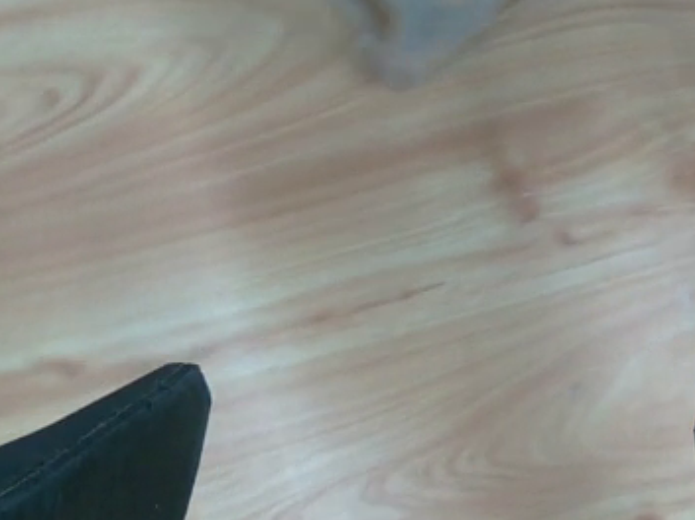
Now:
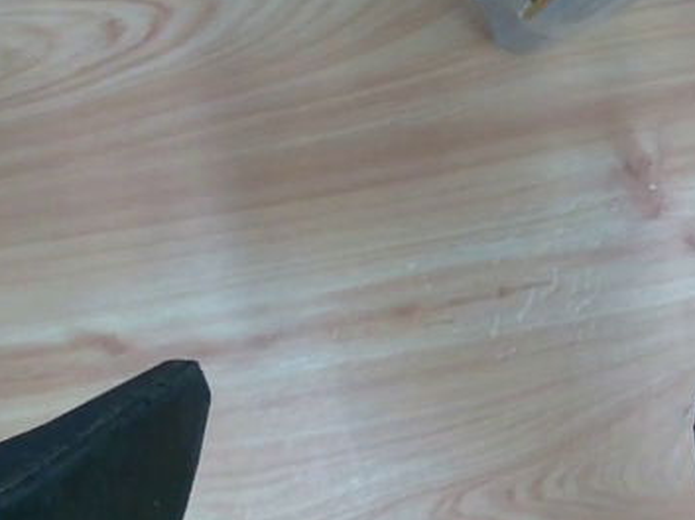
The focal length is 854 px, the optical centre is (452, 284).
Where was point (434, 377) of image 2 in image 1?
[351, 373]
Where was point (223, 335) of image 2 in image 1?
[165, 351]
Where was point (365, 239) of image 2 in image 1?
[281, 258]
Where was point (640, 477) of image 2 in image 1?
[542, 448]
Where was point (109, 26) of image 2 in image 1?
[47, 95]
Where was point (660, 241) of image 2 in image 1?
[537, 240]
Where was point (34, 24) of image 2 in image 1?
out of view
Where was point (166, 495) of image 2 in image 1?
on the gripper
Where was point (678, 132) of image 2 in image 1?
[543, 146]
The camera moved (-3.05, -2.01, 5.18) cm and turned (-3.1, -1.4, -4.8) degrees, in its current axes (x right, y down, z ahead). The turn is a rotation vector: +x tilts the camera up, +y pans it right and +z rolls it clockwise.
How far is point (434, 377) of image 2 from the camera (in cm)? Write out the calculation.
In image 1: (351, 373)
Lens distortion: small
Corrected for the turn = (351, 373) rotated by (3.1, 1.4, 4.8) degrees = (367, 319)
Shift in x = 367 - 434 = -67 px
Pixels from centre = 367 - 452 = -85 px
Depth = (focal length * move right - pixels from centre * move ahead) / shift = (854 * (-3.05) - (-85) * 5.18) / (-67) = (-2604.7 - (-440.3)) / (-67) = -2164.4 / (-67) = 32.3 cm
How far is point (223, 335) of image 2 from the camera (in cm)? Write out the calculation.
In image 1: (165, 351)
Lens distortion: small
Corrected for the turn = (165, 351) rotated by (3.1, 1.4, 4.8) degrees = (186, 281)
Shift in y = 281 - 335 = -54 px
Pixels from centre = 281 - 284 = -3 px
Depth = (focal length * move down - pixels from centre * move ahead) / shift = (854 * (-2.01) - (-3) * 5.18) / (-54) = (-1716.54 - (-15.54)) / (-54) = -1701 / (-54) = 31.5 cm
